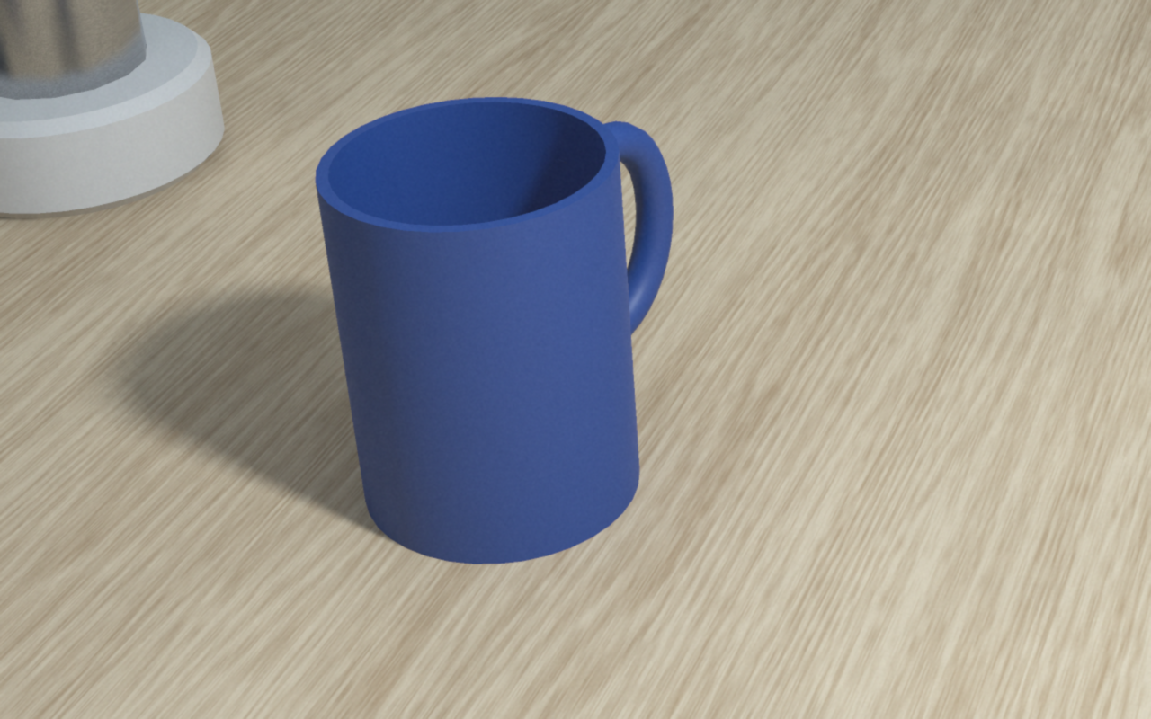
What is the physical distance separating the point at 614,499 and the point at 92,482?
14.0 centimetres

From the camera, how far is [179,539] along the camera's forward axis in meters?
0.481

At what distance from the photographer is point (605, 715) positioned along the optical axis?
41.6 centimetres

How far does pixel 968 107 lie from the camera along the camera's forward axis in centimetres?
66.2

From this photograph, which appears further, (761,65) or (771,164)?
(761,65)

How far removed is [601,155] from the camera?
1.495 feet

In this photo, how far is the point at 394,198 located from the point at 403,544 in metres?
0.085

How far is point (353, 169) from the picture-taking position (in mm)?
463

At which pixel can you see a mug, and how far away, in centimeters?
[493,319], 42.8 centimeters

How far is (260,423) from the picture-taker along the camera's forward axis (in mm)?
524

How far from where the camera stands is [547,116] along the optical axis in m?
0.469

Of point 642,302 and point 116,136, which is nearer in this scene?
point 642,302

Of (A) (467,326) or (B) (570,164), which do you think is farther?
(B) (570,164)

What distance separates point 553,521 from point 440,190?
0.292 feet

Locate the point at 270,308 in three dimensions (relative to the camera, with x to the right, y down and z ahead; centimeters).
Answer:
(-9.1, -1.5, 57.7)

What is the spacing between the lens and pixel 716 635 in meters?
0.436

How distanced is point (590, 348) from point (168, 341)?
17.1 cm

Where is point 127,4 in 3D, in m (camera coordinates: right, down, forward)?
(-0.149, -0.118, 0.643)
